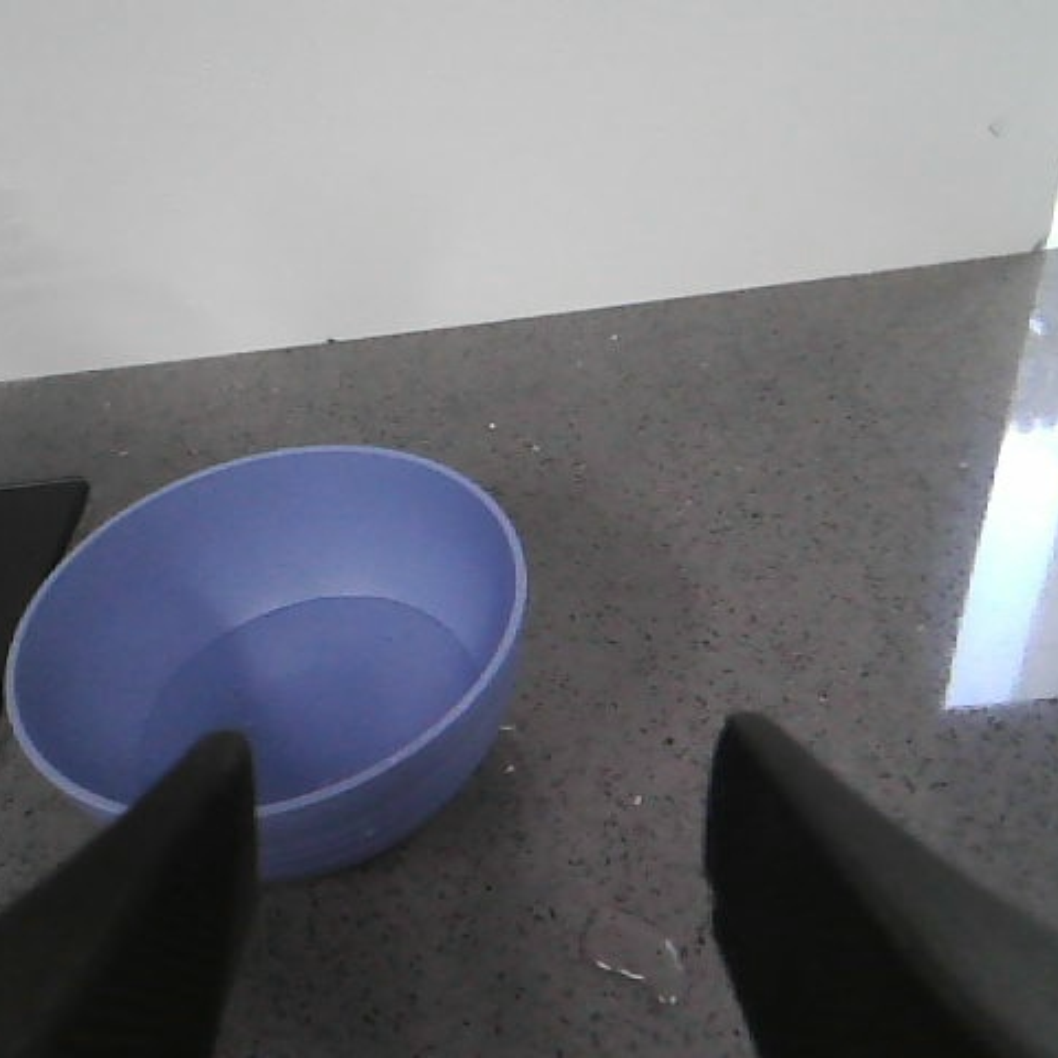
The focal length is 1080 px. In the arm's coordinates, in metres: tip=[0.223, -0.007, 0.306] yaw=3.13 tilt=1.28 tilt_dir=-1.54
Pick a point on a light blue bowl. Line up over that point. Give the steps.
Light blue bowl: at (311, 600)
Where the gripper would land: below the image
Offset right in the image: about -0.088 m
Offset up in the image: about 0.222 m
Image right, in the arm's axes = (cos(yaw), sin(yaw)) = (cos(3.13), sin(3.13)) = (-1.000, 0.012)
Image up, in the arm's axes = (-sin(yaw), cos(yaw)) = (-0.012, -1.000)
Move = offset right * image right + offset up * image up = -0.088 * (-1.000, 0.012) + 0.222 * (-0.012, -1.000) = (0.085, -0.223) m
Goal = tip + move = (0.223, -0.007) + (0.085, -0.223) = (0.308, -0.230) m
Distance to move = sqrt(0.085^2 + (-0.223)^2) = 0.239 m
Lined up already (within 0.02 m)? 0.239 >= 0.02, so no
